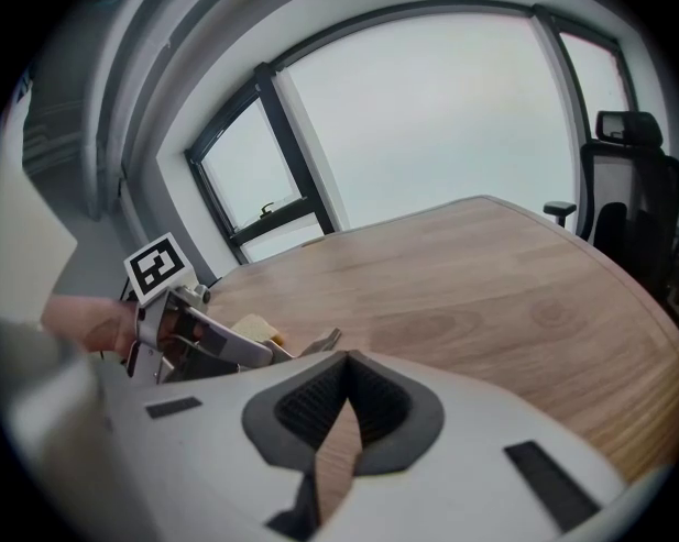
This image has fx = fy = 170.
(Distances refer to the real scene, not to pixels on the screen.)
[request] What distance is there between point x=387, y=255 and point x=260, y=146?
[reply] Around 110.5 centimetres
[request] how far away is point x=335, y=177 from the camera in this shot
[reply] Around 87.9 centimetres
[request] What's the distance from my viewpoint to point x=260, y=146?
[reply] Around 85.7 centimetres
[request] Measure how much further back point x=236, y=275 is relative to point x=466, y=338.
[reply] Around 65.6 centimetres
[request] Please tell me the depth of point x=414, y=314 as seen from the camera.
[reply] Around 18.9 centimetres
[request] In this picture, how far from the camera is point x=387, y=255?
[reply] Around 34.2 centimetres
